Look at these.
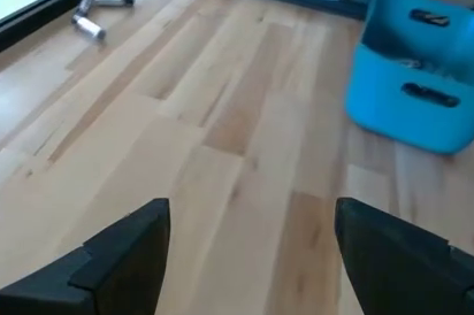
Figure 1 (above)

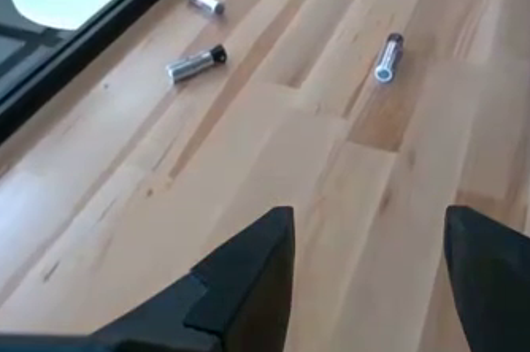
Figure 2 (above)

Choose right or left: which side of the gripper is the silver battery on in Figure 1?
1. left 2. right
1. left
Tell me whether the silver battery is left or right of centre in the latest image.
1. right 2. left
1. right
